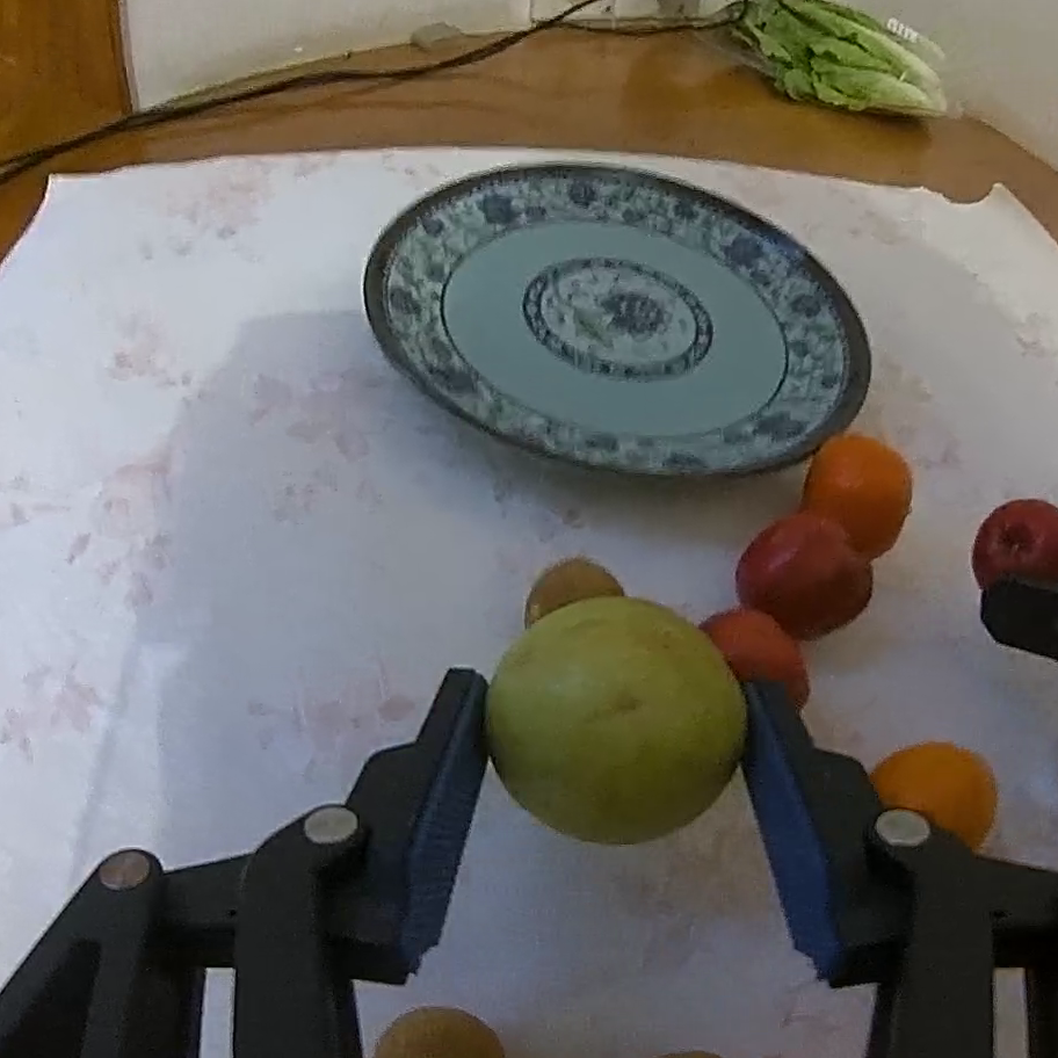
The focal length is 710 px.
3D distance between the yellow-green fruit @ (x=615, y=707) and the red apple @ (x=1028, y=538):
124 mm
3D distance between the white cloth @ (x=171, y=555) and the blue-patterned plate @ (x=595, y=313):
159 mm
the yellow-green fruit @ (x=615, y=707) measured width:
39 mm
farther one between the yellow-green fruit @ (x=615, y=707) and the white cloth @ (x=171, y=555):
the white cloth
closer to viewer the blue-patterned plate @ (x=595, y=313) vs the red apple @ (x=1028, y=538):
the red apple
